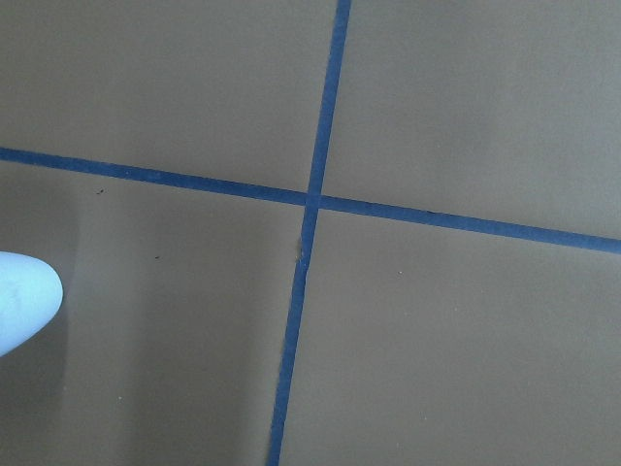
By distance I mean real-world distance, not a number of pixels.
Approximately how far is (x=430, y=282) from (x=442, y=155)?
0.094 meters

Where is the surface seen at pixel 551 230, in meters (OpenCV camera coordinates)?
(0.177, -0.001, 0.331)

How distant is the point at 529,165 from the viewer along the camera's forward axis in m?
0.330

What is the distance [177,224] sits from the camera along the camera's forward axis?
33.7cm

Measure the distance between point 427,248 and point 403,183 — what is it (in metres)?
0.052

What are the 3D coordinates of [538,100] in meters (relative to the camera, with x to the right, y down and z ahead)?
(0.166, -0.096, 0.329)

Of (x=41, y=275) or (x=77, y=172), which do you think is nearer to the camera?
(x=41, y=275)

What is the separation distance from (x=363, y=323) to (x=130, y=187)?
0.663ft

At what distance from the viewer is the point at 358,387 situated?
0.338m

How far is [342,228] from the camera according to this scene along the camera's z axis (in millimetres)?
335

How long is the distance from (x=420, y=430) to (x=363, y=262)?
0.440 ft

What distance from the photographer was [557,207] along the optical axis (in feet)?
1.086

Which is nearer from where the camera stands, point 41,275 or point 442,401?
point 41,275

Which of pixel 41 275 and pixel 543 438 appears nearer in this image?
pixel 41 275

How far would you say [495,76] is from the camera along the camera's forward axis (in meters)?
0.329

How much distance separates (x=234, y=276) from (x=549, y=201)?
0.240 meters

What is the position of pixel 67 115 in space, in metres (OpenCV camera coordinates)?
(-0.183, -0.087, 0.336)

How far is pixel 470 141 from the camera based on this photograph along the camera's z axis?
1.085ft

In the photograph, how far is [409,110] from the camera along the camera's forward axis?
0.331m

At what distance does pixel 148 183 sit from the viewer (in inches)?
13.24

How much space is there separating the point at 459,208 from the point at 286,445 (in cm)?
22.1
